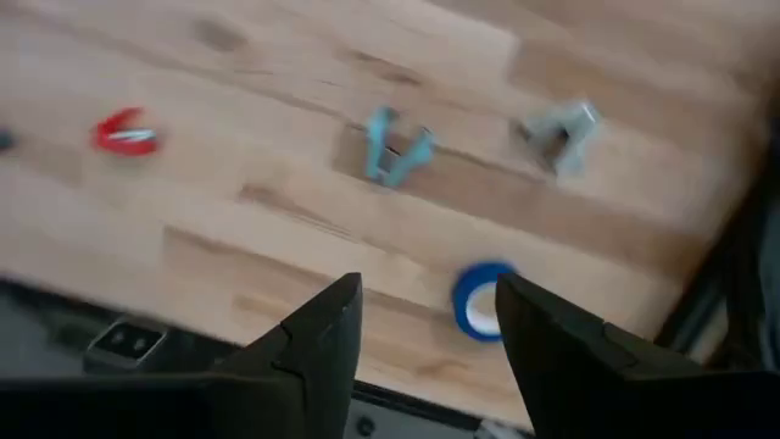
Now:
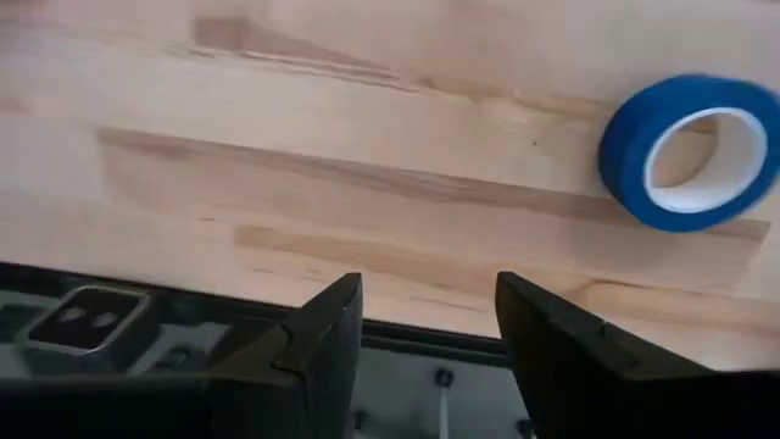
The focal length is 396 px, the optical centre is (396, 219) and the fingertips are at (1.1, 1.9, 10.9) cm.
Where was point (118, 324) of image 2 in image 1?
[150, 348]
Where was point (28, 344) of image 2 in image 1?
[90, 356]
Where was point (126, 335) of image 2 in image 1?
[153, 357]
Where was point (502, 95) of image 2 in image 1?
[403, 253]
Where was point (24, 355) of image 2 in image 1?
[85, 363]
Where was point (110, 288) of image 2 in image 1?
[141, 322]
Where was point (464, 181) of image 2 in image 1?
[379, 293]
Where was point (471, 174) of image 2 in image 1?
[383, 291]
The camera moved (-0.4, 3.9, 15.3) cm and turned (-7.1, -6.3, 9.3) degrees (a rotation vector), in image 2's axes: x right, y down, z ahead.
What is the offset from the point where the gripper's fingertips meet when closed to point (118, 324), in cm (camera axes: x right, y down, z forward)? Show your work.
Match in image 1: (150, 348)
Lens distortion: small
Corrected for the turn = (150, 348) rotated by (7.1, 6.3, -9.3) degrees = (232, 321)
Disparity in x = 232 - 118 = 114 px
Pixels from centre = 232 - 396 = -164 px
Depth = (focal length × move right - pixels from centre × move ahead) / disparity = (396 × (-0.4) - (-164) × 15.3) / 114 = (-158.4 - (-2509.2)) / 114 = 2350.8 / 114 = 20.6 cm
Right of the camera ≈ -14.7 cm
Down from the camera ≈ 5.6 cm
Offset = (right, down, depth) - fingertips = (-14.7, 5.6, 20.6) - (1.1, 1.9, 10.9) = (-15.8, 3.7, 9.7) cm
Between the fingers? no
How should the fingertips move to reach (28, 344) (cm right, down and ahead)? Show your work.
Match in image 1: (90, 356)
Lens distortion: small
Corrected for the turn = (90, 356) rotated by (7.1, 6.3, -9.3) degrees = (183, 335)
Disparity in x = 183 - 28 = 155 px
Pixels from centre = 183 - 396 = -213 px
Depth = (focal length × move right - pixels from centre × move ahead) / disparity = (396 × (-0.4) - (-213) × 15.3) / 155 = (-158.4 - (-3258.9)) / 155 = 3100.5 / 155 = 20.0 cm
Right of the camera ≈ -18.9 cm
Down from the camera ≈ 6.4 cm
Offset = (right, down, depth) - fingertips = (-18.9, 6.4, 20.0) - (1.1, 1.9, 10.9) = (-20.0, 4.5, 9.1) cm
Between the fingers? no
